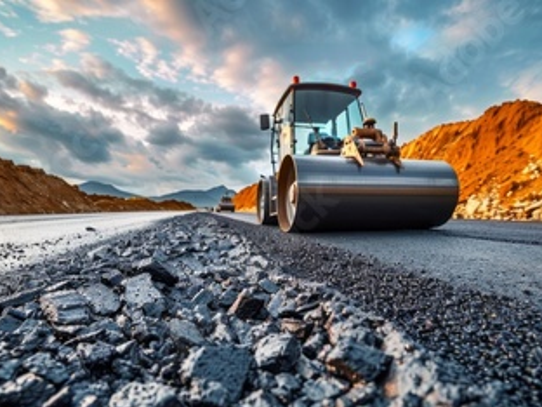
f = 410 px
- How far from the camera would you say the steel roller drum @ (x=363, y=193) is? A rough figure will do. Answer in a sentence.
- Measured from the camera, the steel roller drum @ (x=363, y=193) is 4.77 metres away.
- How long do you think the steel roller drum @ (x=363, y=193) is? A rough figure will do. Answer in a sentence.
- Physically, the steel roller drum @ (x=363, y=193) is about 2.10 metres in length.
